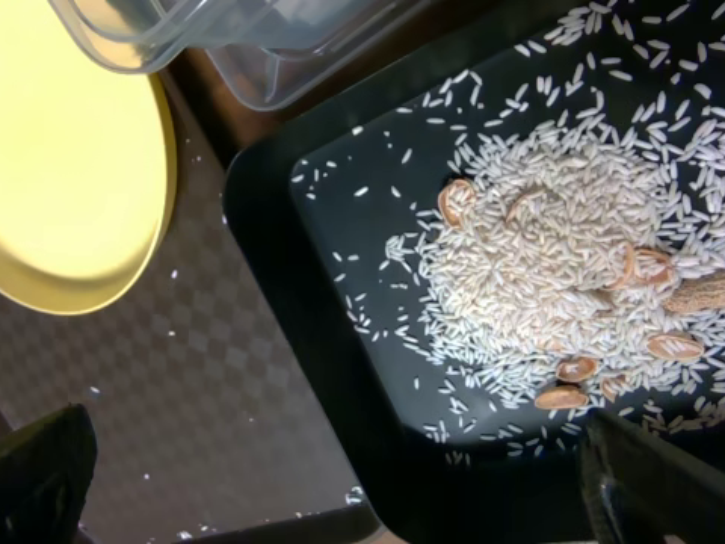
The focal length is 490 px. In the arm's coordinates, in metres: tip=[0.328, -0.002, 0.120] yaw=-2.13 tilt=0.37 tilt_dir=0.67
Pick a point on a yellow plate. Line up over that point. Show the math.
Yellow plate: at (37, 133)
Spot straight below the gripper: (433, 266)
Offset right in the image ~ -0.219 m
Offset up in the image ~ 0.052 m
Image right, in the arm's axes = (cos(yaw), sin(yaw)) = (cos(-2.13), sin(-2.13)) = (-0.531, -0.848)
Image up, in the arm's axes = (-sin(yaw), cos(yaw)) = (0.848, -0.531)
Move = offset right * image right + offset up * image up = -0.219 * (-0.531, -0.848) + 0.052 * (0.848, -0.531) = (0.160, 0.158) m
New position = tip + move = (0.328, -0.002) + (0.160, 0.158) = (0.488, 0.156) m
Distance to move = sqrt(0.160**2 + 0.158**2) = 0.225 m
Lined up to begin with (within 0.02 m)? 0.225 >= 0.02, so no
